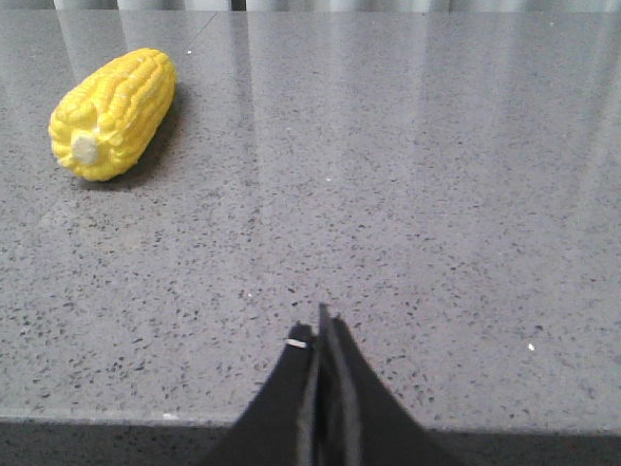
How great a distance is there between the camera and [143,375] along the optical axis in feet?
0.614

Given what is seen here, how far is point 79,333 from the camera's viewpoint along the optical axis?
0.203 meters

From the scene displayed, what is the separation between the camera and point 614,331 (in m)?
0.205

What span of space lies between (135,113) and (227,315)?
0.144m

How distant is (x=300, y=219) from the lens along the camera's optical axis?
27.1cm

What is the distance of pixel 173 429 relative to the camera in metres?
0.172

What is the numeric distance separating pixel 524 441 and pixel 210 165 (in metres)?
0.228

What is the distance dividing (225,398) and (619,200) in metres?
0.238

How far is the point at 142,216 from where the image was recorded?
274 millimetres

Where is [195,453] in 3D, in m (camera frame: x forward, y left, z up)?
(0.174, 0.038, -0.073)

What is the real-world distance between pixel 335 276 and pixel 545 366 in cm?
9.0

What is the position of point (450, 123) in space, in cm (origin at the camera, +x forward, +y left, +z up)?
(37.8, -10.2, 8.0)

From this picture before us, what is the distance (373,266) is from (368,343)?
0.156 ft

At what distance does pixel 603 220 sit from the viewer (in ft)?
0.886

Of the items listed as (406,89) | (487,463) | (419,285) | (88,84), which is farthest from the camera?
(406,89)

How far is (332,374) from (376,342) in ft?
0.371

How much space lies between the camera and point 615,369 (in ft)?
0.622

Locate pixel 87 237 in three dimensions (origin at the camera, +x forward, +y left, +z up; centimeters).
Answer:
(25.7, 11.0, -0.2)

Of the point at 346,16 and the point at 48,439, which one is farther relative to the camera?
the point at 346,16

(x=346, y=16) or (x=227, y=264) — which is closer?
(x=227, y=264)

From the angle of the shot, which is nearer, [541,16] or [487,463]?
[487,463]

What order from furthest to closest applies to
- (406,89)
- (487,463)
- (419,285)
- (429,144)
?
(406,89) → (429,144) → (419,285) → (487,463)

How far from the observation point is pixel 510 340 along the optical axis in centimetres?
20.1
